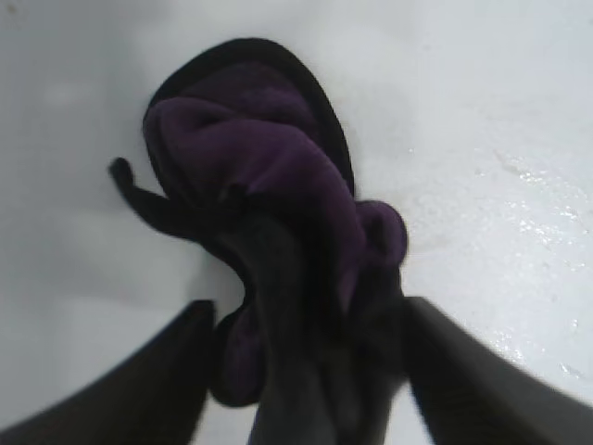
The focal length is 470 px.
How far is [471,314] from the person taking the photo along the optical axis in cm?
18.4

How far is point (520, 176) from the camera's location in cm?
17.4

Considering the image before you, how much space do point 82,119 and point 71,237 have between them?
0.153 ft

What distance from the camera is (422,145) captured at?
0.572 feet

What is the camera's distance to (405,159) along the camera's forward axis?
0.176 meters

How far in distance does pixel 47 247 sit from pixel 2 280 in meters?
0.025

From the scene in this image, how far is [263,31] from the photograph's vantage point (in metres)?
0.171

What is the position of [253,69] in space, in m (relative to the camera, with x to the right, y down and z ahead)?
(-0.016, -0.051, 0.170)

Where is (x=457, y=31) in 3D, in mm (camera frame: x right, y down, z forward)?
(55, -63, 167)

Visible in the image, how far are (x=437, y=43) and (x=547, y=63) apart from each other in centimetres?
3.8

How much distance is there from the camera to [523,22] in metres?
0.165

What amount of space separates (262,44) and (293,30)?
0.040 ft

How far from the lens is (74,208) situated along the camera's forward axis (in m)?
0.187

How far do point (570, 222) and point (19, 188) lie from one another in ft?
0.685

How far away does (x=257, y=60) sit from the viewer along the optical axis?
171mm

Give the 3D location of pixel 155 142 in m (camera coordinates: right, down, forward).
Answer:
(-0.052, -0.025, 0.171)

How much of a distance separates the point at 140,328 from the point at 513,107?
0.166 m

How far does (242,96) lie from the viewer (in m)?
0.168
